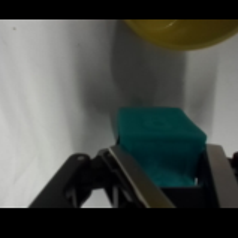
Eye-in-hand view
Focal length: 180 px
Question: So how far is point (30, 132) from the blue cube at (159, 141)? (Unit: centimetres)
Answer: 14.2 centimetres

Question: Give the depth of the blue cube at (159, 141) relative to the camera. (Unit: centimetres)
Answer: 11.0 centimetres

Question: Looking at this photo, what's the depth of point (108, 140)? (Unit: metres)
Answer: 0.193 metres

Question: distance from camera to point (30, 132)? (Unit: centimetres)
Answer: 18.9 centimetres

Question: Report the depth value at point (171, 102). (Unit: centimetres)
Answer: 17.9 centimetres

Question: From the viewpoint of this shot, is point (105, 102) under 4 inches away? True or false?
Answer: false

